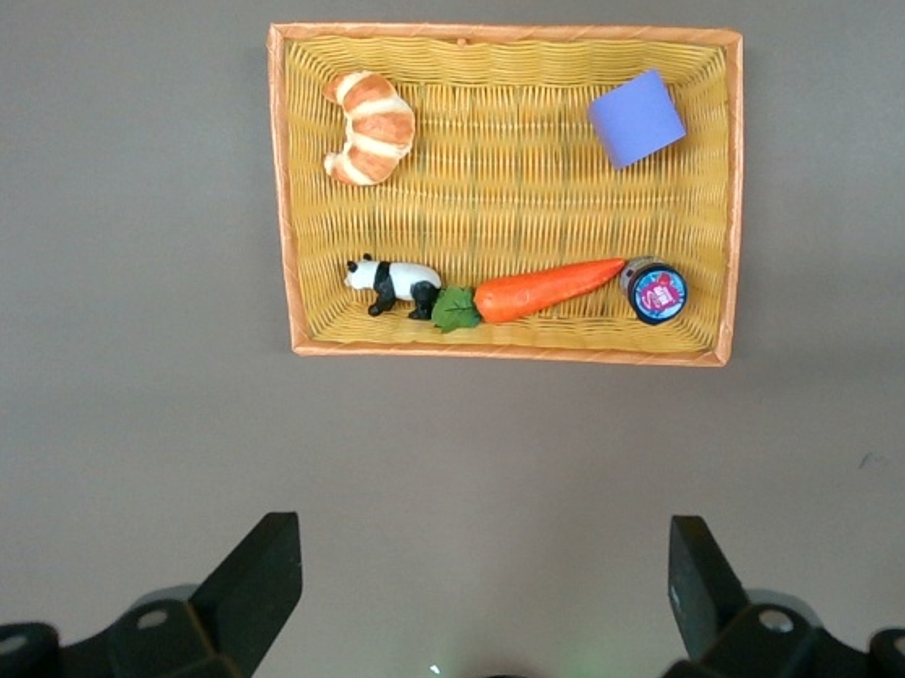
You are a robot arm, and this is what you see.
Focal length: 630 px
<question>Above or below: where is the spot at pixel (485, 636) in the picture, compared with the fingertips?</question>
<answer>The spot at pixel (485, 636) appears below the fingertips in the picture.</answer>
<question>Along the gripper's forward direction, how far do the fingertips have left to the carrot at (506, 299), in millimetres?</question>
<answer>Still 424 mm.</answer>
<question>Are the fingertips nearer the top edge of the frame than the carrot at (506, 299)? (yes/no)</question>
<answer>No.</answer>
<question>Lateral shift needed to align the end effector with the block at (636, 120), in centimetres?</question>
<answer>Something like 10.3 cm right.</answer>
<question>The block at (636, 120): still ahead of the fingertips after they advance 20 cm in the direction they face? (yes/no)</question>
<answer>yes</answer>
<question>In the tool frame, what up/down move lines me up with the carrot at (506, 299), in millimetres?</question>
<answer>Go 40 mm up.</answer>
